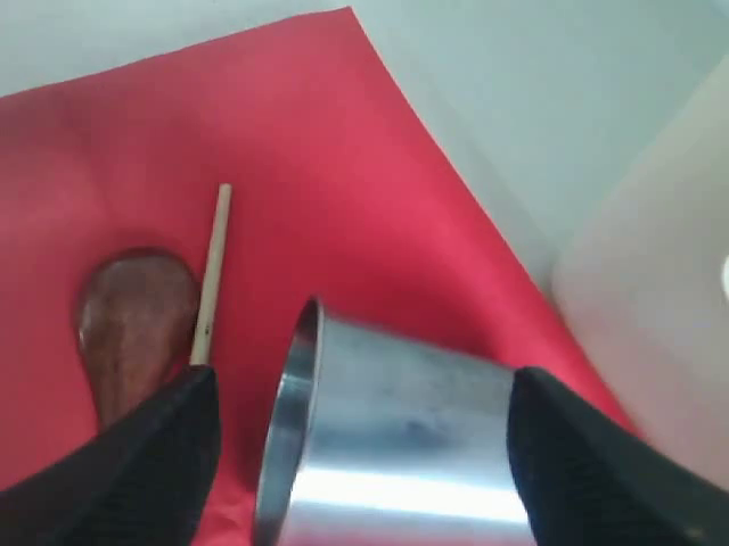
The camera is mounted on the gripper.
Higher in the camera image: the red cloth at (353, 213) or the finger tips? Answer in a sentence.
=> The red cloth at (353, 213) is higher in the camera image.
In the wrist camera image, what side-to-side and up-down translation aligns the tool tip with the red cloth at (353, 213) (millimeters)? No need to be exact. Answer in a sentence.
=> The move is 4 millimetres left and 7 millimetres up.
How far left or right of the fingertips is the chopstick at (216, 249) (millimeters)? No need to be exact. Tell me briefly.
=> About 56 millimetres left, I think.
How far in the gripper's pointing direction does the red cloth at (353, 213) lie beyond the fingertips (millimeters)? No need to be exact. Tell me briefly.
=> Close to 122 millimetres.
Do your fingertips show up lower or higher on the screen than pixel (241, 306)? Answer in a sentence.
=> The fingertips are lower in the camera image.
